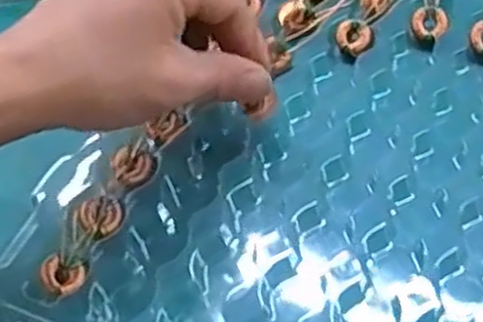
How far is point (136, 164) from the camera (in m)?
0.390
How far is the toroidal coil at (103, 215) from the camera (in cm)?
37.6
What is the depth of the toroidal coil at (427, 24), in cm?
44.5
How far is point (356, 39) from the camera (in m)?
0.437
